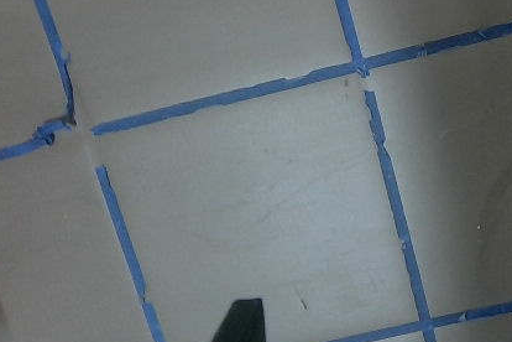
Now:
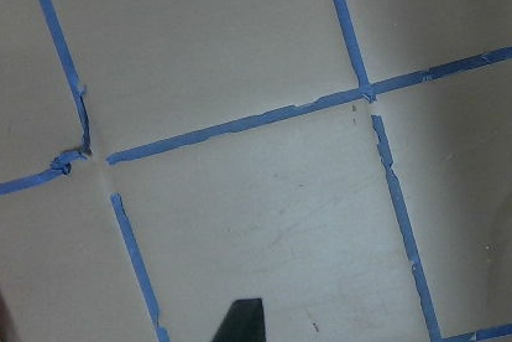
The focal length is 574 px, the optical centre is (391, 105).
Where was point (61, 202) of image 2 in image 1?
[44, 173]
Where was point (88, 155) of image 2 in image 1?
[72, 125]
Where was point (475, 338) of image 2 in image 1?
[464, 318]
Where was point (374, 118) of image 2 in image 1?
[366, 93]
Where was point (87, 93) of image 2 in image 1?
[71, 61]
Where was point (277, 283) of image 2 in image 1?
[265, 259]
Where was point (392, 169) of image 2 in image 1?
[384, 146]
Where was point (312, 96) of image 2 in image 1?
[303, 69]
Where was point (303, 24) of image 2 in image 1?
out of view
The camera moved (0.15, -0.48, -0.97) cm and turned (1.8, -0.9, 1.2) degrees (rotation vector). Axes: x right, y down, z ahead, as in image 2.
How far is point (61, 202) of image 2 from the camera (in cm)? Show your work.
In image 1: (44, 173)
Lens distortion: small
Without the rotation = (44, 173) rotated by (-1.8, 0.9, -1.2) degrees = (56, 198)
Shift in x = 56 - 61 = -5 px, too small to triangulate
Estimated depth ≈ 50.7 cm
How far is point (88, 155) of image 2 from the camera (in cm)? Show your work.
In image 1: (72, 125)
Lens distortion: small
Without the rotation = (72, 125) rotated by (-1.8, 0.9, -1.2) degrees = (84, 149)
Shift in y = 149 - 155 = -6 px, too small to triangulate
Estimated depth ≈ 50.0 cm
